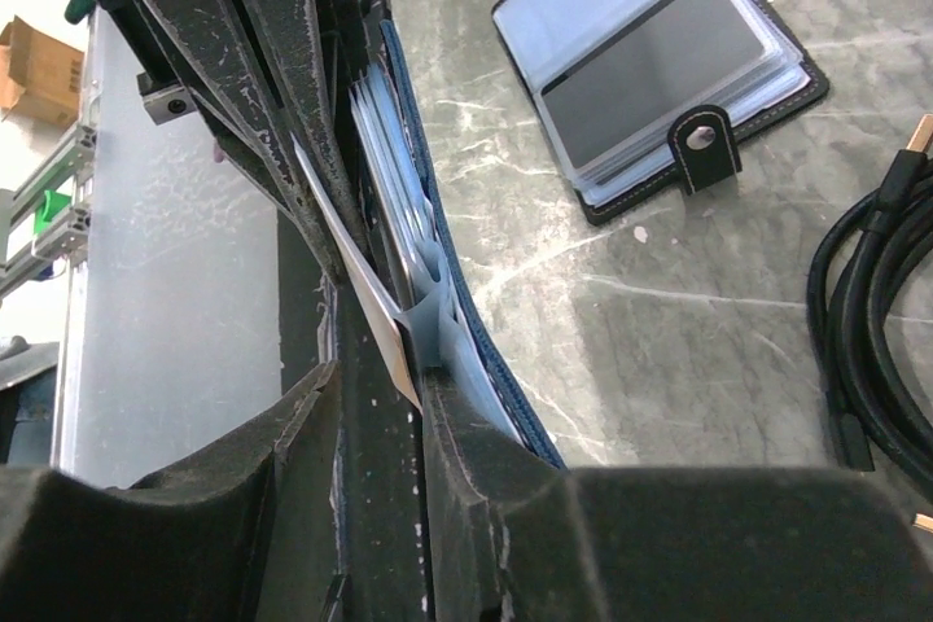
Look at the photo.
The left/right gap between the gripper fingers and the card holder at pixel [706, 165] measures 127 mm to the right.
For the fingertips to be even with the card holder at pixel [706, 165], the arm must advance 104 mm.
